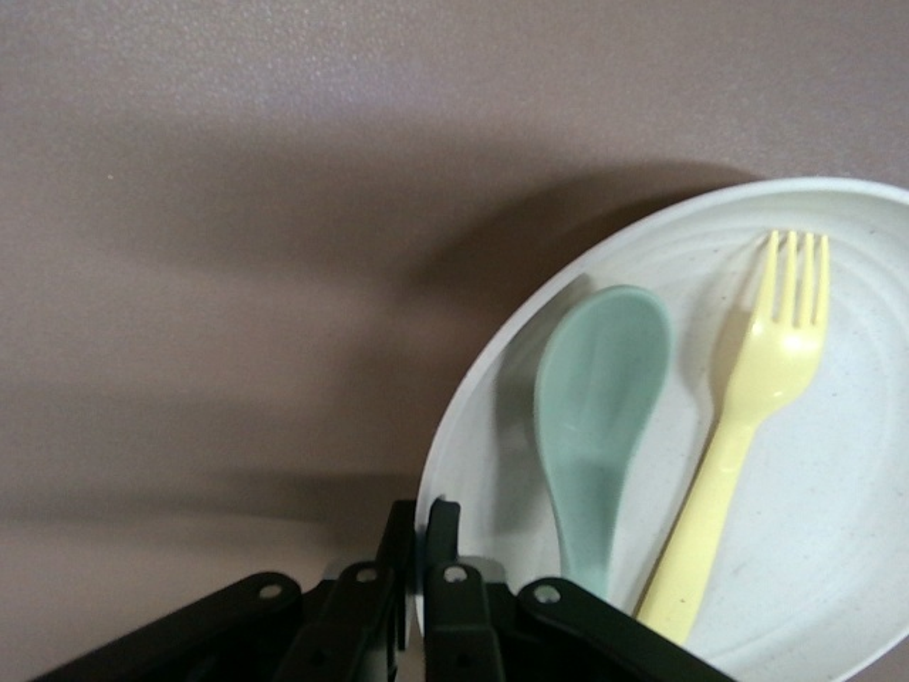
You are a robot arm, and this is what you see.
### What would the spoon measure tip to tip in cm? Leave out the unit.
7.4

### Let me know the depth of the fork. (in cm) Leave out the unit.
16.4

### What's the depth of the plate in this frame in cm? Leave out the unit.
21.1

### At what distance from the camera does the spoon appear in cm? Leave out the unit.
15.6

